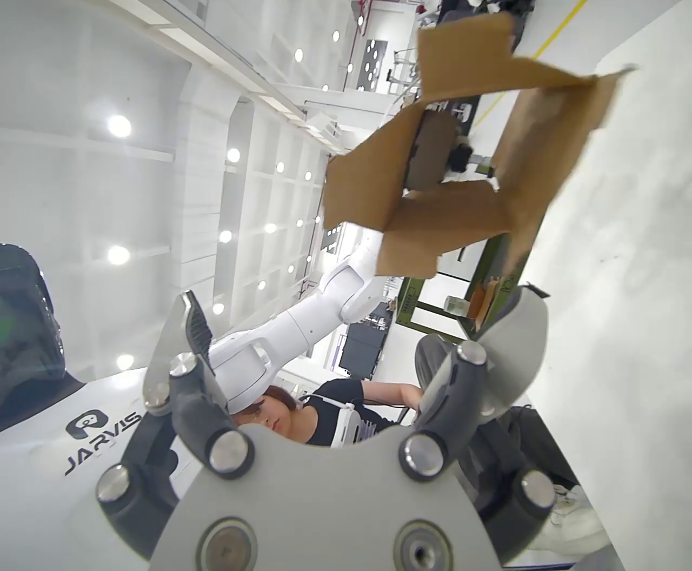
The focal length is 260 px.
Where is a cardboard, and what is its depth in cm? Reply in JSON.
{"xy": [465, 58], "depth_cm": 9.4}
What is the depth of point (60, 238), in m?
2.733
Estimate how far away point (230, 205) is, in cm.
439.7
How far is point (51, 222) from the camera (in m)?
2.627
